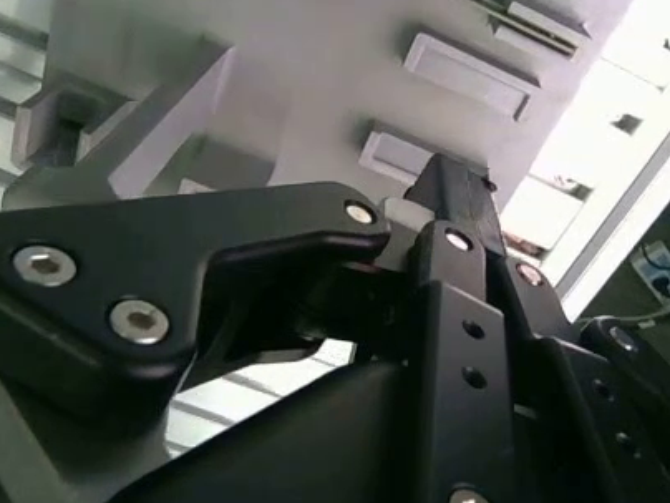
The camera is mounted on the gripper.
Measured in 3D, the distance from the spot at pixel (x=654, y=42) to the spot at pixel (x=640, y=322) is 119.3 centimetres.
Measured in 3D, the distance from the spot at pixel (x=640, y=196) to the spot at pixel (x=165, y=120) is 22.0 centimetres.
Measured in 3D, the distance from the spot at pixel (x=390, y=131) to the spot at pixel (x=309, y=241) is 19.3 centimetres.
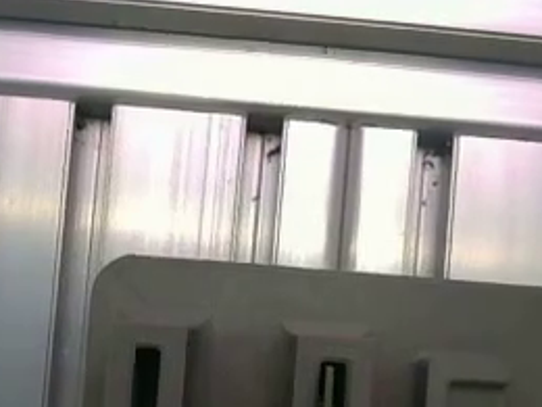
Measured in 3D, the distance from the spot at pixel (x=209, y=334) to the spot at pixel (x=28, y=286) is 4.4 centimetres.
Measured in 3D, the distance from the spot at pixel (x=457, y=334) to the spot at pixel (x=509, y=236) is 2.8 centimetres.
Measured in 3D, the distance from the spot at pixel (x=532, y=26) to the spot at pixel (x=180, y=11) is 8.3 centimetres.
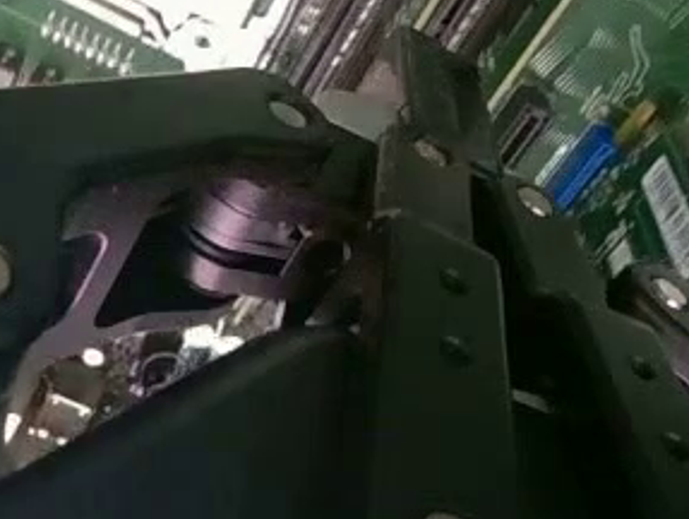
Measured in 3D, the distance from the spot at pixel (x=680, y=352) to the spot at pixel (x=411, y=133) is 4.5 centimetres.
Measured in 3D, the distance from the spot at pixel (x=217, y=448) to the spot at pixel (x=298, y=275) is 4.6 centimetres.
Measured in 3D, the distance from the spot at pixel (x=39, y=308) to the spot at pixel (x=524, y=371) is 5.6 centimetres.
